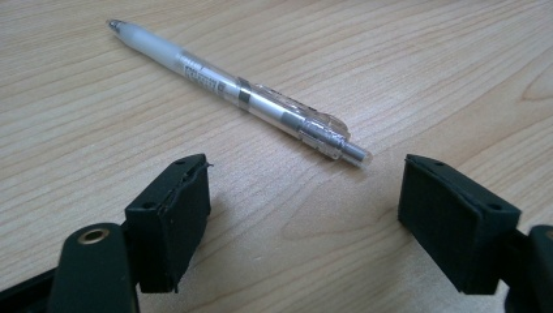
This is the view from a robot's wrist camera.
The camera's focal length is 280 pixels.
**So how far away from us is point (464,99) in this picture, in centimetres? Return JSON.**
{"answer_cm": 13.0}

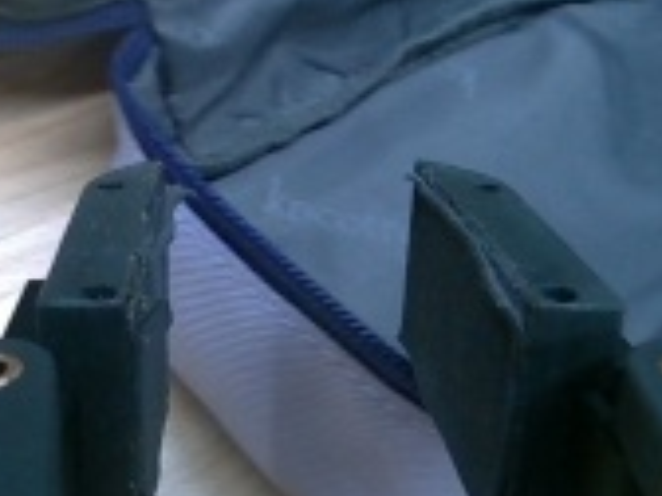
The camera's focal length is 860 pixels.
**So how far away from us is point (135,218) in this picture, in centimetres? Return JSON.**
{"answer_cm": 8.5}

